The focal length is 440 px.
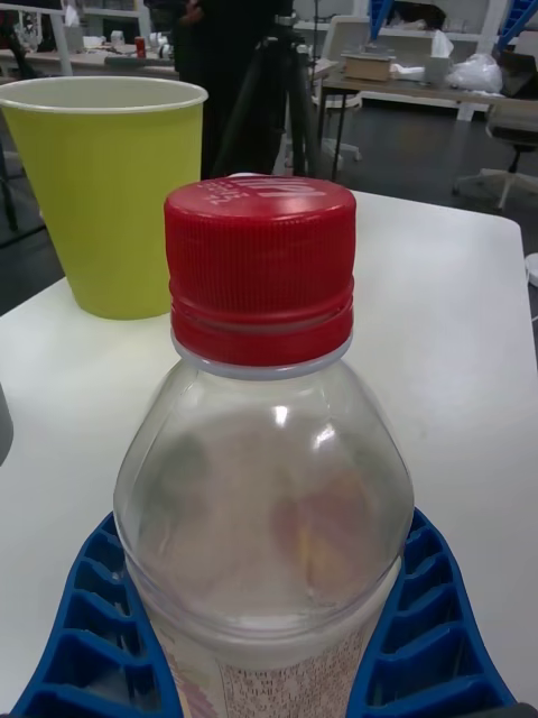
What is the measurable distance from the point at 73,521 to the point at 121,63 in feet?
8.813

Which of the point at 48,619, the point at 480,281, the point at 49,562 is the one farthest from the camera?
the point at 480,281

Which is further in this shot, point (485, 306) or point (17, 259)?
point (17, 259)

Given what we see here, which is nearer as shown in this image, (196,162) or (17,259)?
(196,162)

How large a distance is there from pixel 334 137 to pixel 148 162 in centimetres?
407.7

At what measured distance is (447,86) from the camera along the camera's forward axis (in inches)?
92.24

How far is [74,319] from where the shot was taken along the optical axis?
528 millimetres

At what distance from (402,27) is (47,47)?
254.7cm

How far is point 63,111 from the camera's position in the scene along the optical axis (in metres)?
0.364

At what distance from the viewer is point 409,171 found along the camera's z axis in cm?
364.4

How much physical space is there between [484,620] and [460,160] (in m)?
4.474

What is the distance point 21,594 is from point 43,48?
9.430ft

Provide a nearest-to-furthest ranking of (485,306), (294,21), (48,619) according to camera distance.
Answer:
(48,619) → (485,306) → (294,21)

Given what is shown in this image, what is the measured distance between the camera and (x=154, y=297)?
0.522 metres

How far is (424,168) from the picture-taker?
371.5 cm

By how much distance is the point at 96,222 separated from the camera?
44.3 cm

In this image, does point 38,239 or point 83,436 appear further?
point 38,239

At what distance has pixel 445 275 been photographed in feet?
2.161

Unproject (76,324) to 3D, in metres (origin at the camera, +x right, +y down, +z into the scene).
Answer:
(-0.226, -0.043, 0.519)

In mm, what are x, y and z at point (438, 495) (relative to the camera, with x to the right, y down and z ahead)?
(140, 110, 359)

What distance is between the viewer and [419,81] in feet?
8.044

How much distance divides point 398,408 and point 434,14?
3982mm

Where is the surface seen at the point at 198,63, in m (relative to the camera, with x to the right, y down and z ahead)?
(-0.220, -0.957, 1.403)
